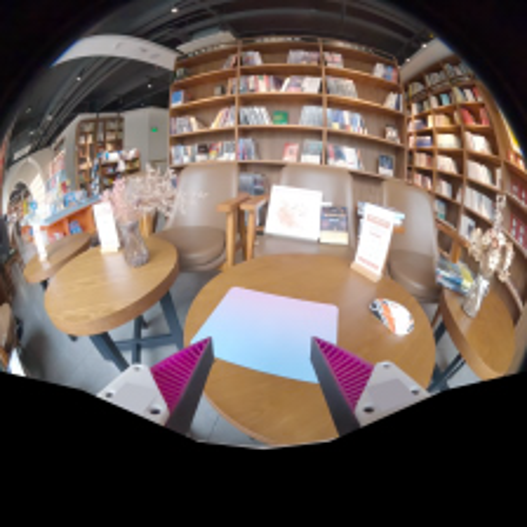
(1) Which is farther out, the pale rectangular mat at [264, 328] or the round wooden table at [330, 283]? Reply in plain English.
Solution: Of the pale rectangular mat and the round wooden table, the one farther from the camera is the round wooden table.
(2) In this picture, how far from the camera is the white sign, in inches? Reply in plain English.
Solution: From the viewpoint of this photo, the white sign is 20.7 inches away.
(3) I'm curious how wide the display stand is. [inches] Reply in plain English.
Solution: The display stand is approximately 10.6 inches in width.
